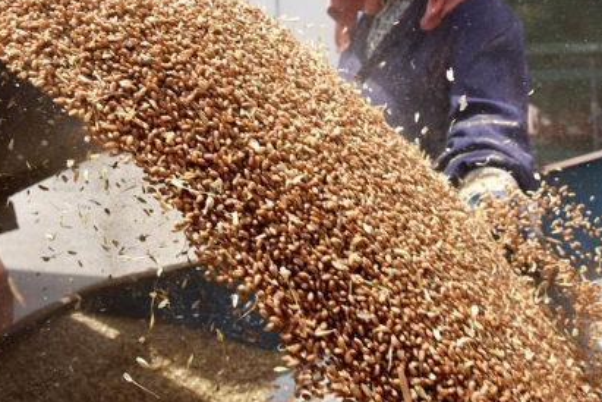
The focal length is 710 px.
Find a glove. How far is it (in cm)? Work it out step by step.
Pixel: (487, 185)
Endpoints: (459, 191), (516, 181)
Span in pixels = sqrt((516 - 459)^2 + (191 - 181)^2) = 58 px
Actual span: about 9.9 cm
Distance = focal length * actual span / span in pixels = 710 * 9.9 / 58 = 121.2 cm
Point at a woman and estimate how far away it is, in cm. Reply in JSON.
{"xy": [424, 2], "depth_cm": 138.4}
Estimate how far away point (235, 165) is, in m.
0.803
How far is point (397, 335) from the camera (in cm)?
75.4
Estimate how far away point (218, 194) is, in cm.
78.5
